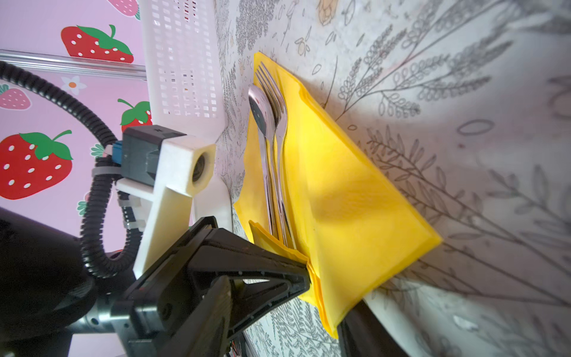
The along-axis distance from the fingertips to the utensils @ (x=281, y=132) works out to 9.7 cm.
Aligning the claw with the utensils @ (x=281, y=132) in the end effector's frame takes 0.1 cm to the right and 4.2 cm up.
